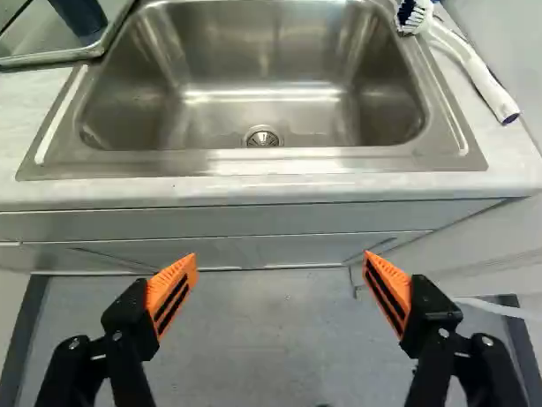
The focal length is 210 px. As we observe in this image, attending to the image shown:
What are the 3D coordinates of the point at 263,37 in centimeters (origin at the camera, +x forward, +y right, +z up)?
(51.6, -1.8, 39.8)

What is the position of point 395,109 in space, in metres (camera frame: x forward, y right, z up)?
(0.388, 0.232, 0.176)

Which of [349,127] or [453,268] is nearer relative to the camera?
[453,268]

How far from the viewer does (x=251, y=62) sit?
22.10 inches

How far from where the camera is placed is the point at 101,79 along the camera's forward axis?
361 mm

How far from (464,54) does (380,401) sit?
1.186 m

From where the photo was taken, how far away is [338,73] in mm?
574

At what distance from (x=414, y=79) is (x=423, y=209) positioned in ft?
0.715

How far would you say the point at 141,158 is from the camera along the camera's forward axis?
0.287 meters

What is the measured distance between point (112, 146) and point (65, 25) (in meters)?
0.315

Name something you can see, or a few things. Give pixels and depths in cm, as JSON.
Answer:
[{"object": "white brush", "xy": [472, 65], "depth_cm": 32.6}, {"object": "empty sink", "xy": [262, 87], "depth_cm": 60.3}]

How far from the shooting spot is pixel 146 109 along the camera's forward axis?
458mm

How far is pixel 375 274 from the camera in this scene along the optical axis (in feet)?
0.499

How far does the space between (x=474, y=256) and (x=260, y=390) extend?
933mm

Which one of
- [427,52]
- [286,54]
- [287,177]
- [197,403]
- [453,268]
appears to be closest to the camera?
[287,177]

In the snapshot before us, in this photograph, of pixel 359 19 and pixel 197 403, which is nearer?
pixel 359 19

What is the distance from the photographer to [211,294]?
100.8cm

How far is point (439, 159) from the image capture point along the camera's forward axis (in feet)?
0.902
